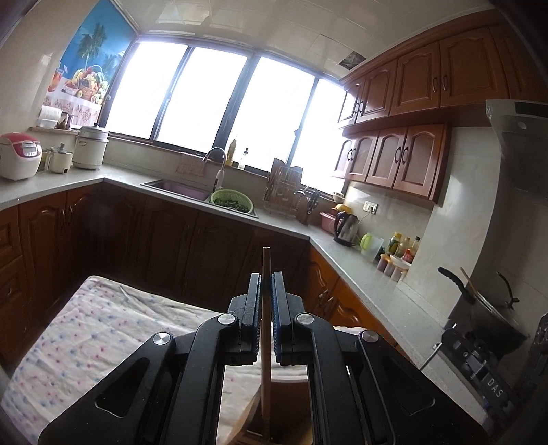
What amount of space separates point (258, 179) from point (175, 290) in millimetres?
1095

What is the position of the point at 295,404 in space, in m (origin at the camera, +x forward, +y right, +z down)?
(0.168, 0.034, 0.198)

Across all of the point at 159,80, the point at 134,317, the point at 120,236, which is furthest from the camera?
the point at 159,80

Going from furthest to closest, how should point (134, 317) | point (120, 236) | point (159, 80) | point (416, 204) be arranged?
point (159, 80) > point (120, 236) > point (416, 204) > point (134, 317)

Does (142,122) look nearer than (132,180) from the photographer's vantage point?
No

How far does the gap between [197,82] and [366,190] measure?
1902 millimetres

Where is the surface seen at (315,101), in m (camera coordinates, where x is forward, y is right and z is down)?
(1.837, 0.528, -1.247)

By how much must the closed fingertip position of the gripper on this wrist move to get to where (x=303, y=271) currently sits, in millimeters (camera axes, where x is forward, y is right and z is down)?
(1149, 245, 257)

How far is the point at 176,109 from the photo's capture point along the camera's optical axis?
66.56 inches

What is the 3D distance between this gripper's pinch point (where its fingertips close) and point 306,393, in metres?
0.154

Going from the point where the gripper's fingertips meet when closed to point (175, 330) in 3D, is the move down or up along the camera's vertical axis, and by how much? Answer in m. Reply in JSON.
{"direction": "down", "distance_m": 0.177}

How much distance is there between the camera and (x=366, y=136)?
4.584 ft

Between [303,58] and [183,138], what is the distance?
140.3cm

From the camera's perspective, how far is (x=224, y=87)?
5.561 ft

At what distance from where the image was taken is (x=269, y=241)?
1311mm

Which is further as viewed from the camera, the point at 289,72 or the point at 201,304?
the point at 289,72

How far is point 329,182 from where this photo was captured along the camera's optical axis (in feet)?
6.691

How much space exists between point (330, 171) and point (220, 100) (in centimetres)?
124.8

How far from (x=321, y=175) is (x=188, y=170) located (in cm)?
125.5

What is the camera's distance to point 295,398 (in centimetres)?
16.9

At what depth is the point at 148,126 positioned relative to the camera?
1.676 meters

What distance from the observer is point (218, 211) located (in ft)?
4.021

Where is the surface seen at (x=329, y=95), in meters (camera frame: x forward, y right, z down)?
(1.824, 0.687, -1.343)

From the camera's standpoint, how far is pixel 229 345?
65 mm

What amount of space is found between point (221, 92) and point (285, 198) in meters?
1.202

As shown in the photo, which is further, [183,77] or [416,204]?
[183,77]

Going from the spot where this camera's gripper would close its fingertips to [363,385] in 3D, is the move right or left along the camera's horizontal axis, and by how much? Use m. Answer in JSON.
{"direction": "right", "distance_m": 0.030}
